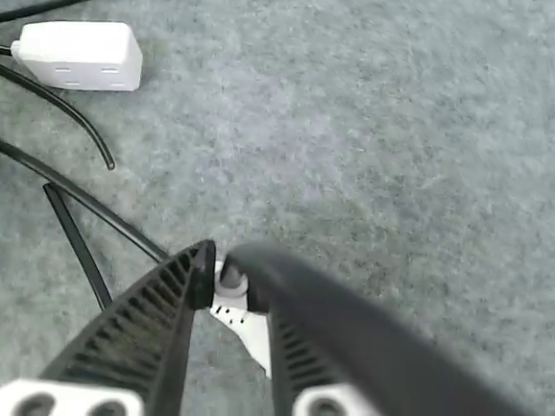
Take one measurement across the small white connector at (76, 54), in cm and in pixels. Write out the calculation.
True size ≈ 3.3 cm
Edge pixels: (76, 89), (77, 22)
Size in the image = √((77 - 76)² + (89 - 22)²) = 67 px
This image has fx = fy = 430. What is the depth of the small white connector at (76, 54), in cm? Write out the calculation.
Depth = focal length × true size / size in the image = 430 × 3.3 / 67 = 21.2 cm
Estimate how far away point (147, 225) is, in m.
0.20
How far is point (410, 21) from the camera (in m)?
0.25
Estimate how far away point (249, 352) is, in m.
0.19
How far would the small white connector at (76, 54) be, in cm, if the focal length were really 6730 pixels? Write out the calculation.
Depth = focal length × true size / size in the image = 6730 × 3.3 / 67 = 331.5 cm
